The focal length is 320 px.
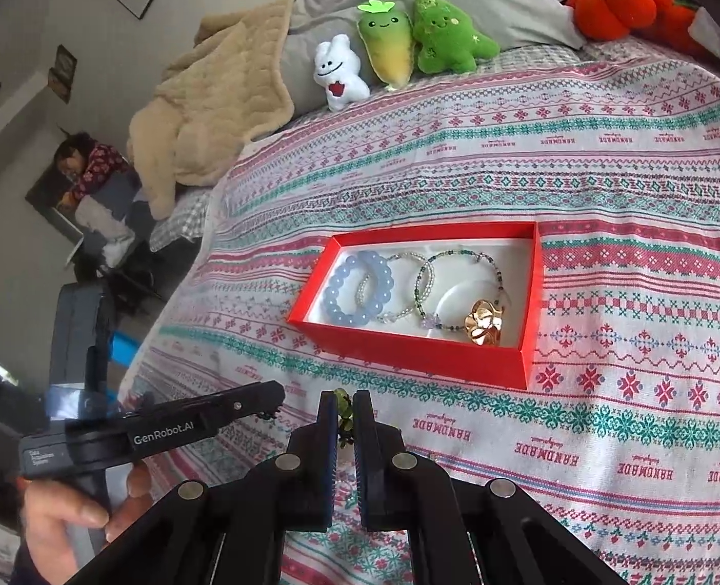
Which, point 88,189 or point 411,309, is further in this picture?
point 88,189

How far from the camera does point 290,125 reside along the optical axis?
2.459ft

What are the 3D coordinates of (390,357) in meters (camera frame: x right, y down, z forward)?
(0.022, 0.046, 0.218)

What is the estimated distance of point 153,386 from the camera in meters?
0.421

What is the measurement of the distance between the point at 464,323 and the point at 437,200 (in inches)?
5.94

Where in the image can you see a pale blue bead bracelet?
[358,291]

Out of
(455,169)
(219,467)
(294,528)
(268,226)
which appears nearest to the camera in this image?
(294,528)

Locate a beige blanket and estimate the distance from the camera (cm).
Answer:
(211, 107), 82.3 cm

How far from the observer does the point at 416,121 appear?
0.388m

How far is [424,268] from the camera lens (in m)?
0.227

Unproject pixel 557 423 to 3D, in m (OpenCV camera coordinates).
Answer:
(0.116, 0.073, 0.146)

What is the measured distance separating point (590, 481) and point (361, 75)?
0.754 metres

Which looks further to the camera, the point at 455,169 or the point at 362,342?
the point at 455,169

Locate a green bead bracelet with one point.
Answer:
[342, 399]

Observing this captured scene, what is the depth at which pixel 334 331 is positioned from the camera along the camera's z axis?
220 mm

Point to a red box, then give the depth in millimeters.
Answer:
(417, 357), 196 millimeters

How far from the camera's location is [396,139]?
0.405 m

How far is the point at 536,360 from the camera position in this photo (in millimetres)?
179

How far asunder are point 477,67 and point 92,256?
1822 mm

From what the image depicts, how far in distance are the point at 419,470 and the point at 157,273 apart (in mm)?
2012

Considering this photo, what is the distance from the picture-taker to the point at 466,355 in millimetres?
163
